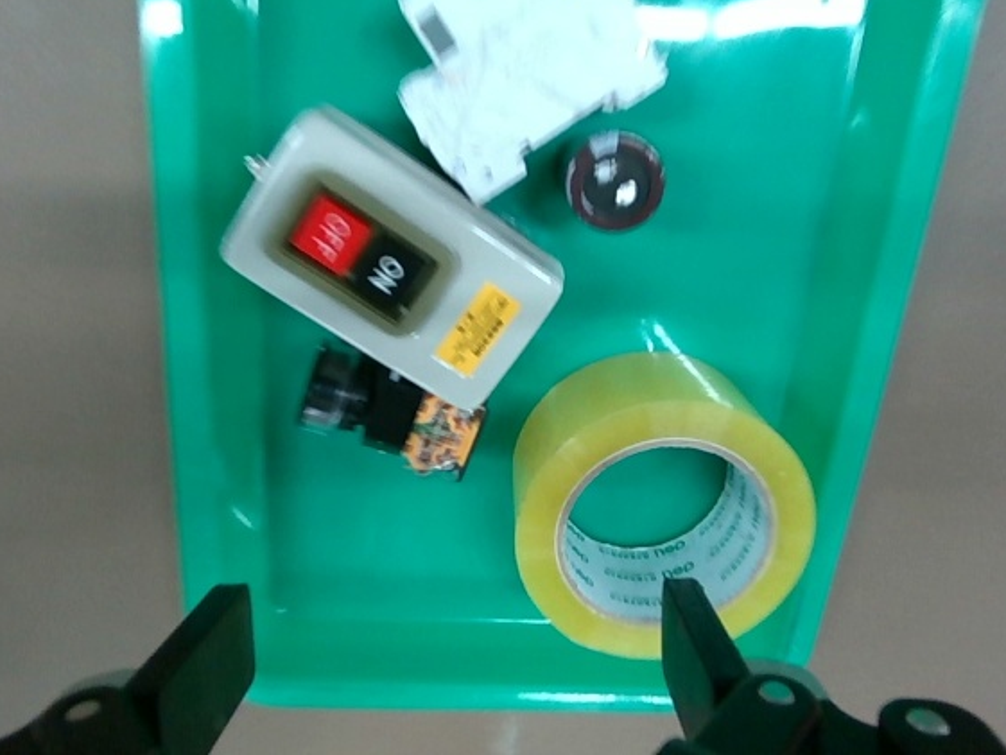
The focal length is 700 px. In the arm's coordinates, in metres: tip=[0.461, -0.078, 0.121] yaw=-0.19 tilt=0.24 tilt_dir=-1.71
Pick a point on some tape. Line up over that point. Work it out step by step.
Tape: pixel (624, 406)
Going straight down, the gripper lands at: (472, 413)
Gap right in the picture ≈ 0.054 m
Gap up in the picture ≈ 0.007 m
Picture right, in the arm's axes = (cos(yaw), sin(yaw)) = (cos(-0.19), sin(-0.19)) = (0.982, -0.189)
Picture up, in the arm's axes = (-sin(yaw), cos(yaw)) = (0.189, 0.982)
Move = gap right · picture right + gap up · picture up = 0.054 · (0.982, -0.189) + 0.007 · (0.189, 0.982) = (0.054, -0.003) m
New position = tip + move = (0.461, -0.078) + (0.054, -0.003) = (0.515, -0.081) m
Length of the move = √(0.054² + (-0.003)²) = 0.054 m
Lined up already (within 0.02 m)? 0.054 ≥ 0.02, so no
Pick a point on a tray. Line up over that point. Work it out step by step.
Tray: pixel (815, 18)
Going straight down, the gripper lands at: (472, 413)
Gap right in the picture ≈ 0.124 m
Gap up in the picture ≈ 0.136 m
Picture right, in the arm's axes = (cos(yaw), sin(yaw)) = (cos(-0.19), sin(-0.19)) = (0.982, -0.189)
Picture up, in the arm's axes = (-sin(yaw), cos(yaw)) = (0.189, 0.982)
Move = gap right · picture right + gap up · picture up = 0.124 · (0.982, -0.189) + 0.136 · (0.189, 0.982) = (0.147, 0.110) m
New position = tip + move = (0.461, -0.078) + (0.147, 0.110) = (0.608, 0.032) m
Length of the move = √(0.147² + 0.110²) = 0.184 m
Lined up already (within 0.02 m)? 0.184 ≥ 0.02, so no
